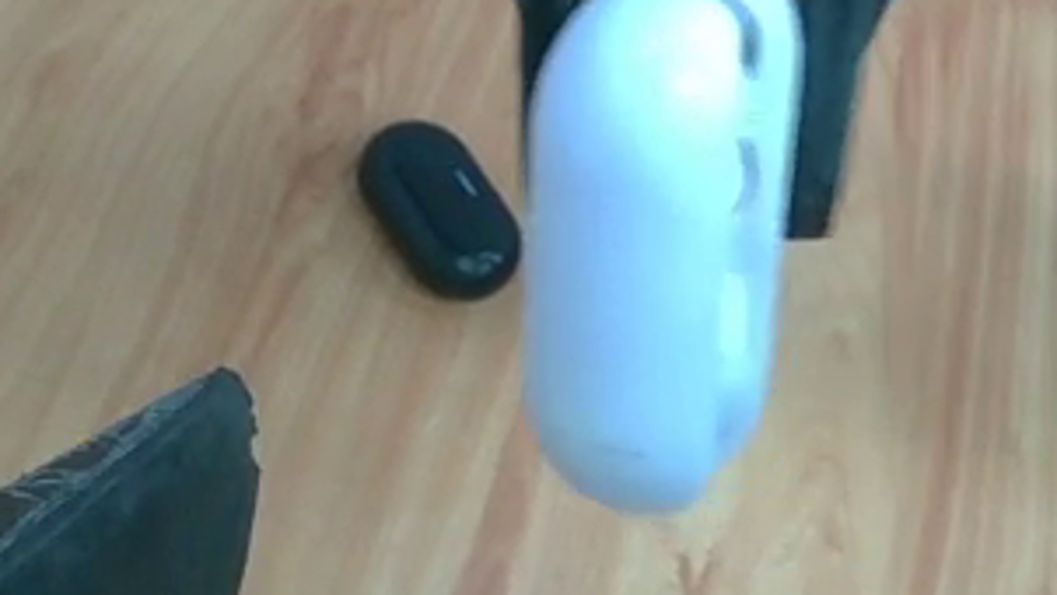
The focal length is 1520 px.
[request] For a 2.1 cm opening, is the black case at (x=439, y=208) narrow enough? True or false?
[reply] False.
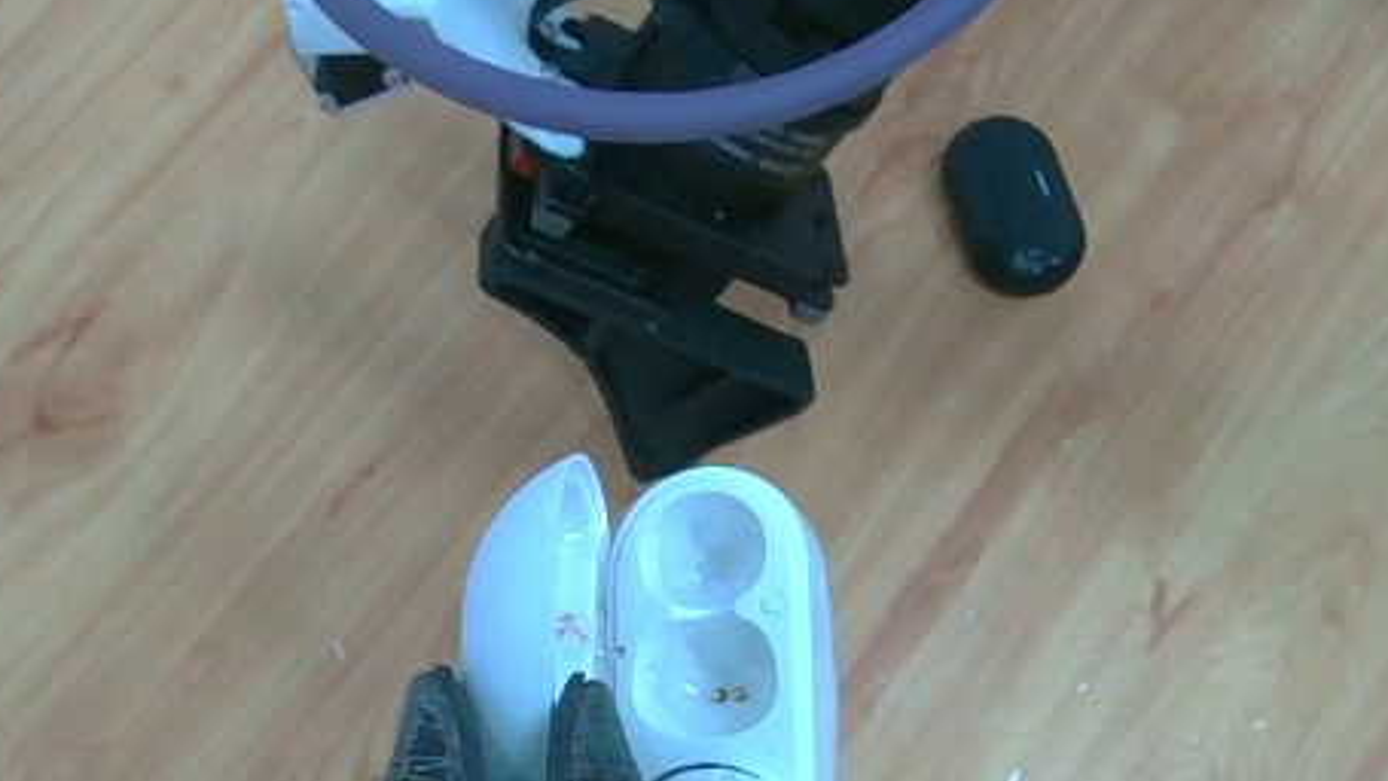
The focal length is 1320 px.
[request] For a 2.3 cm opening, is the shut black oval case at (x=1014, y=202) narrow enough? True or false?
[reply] False.
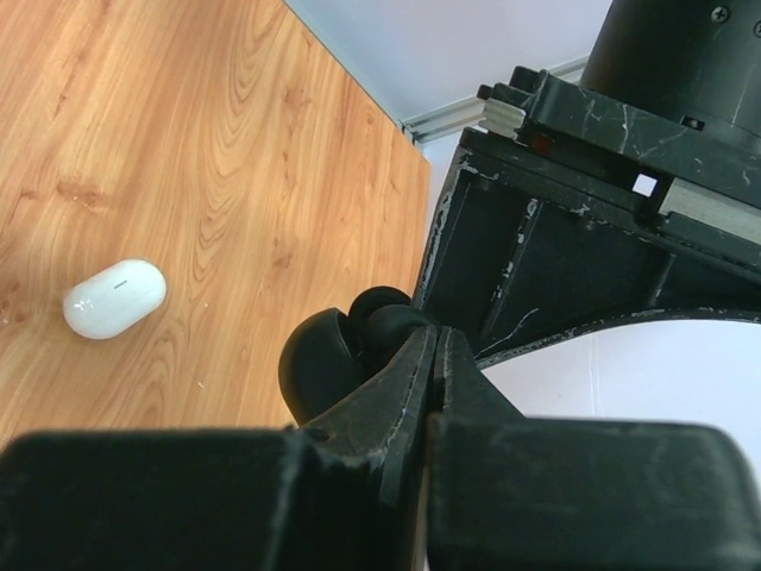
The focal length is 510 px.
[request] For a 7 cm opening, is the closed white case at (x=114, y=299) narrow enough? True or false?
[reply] True.
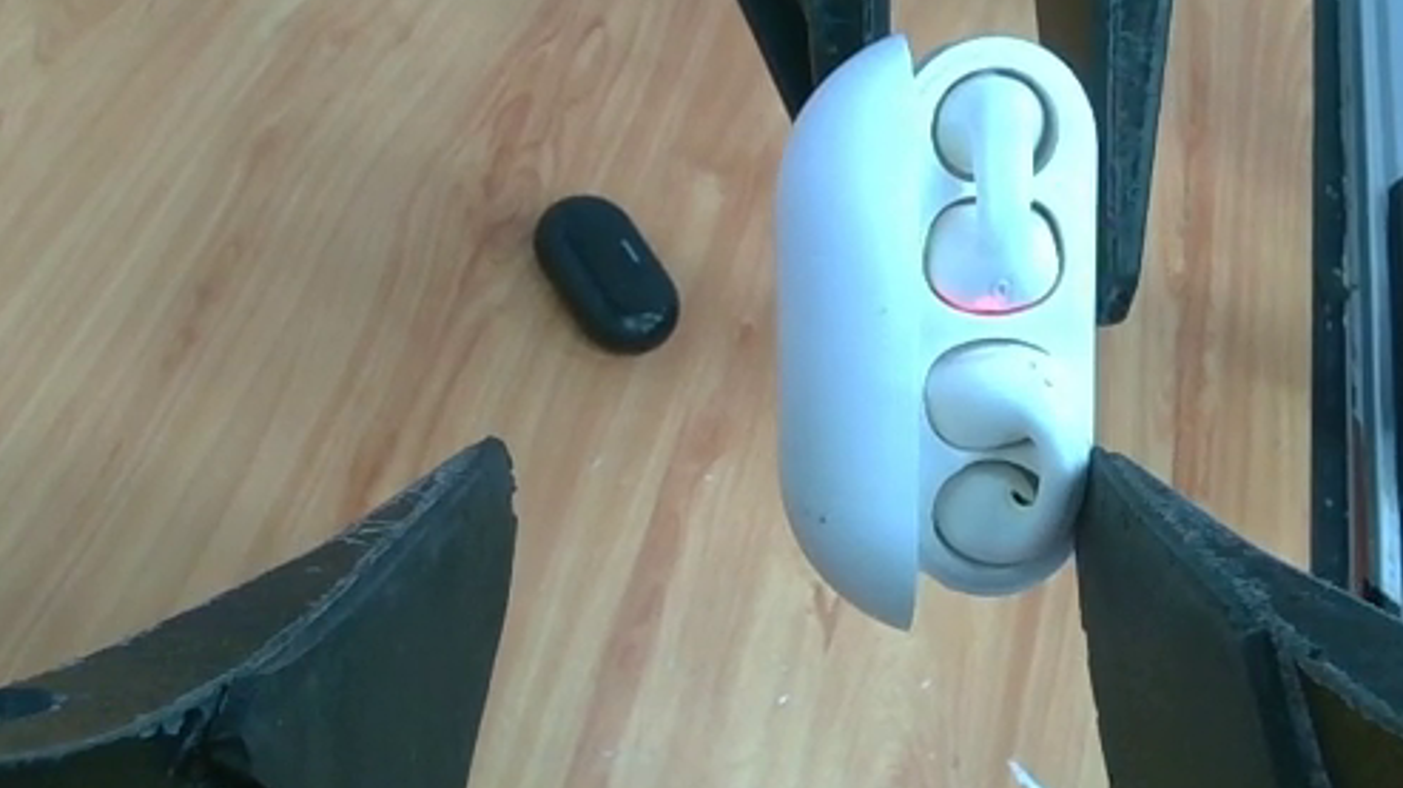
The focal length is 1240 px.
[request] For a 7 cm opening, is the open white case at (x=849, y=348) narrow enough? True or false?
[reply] True.
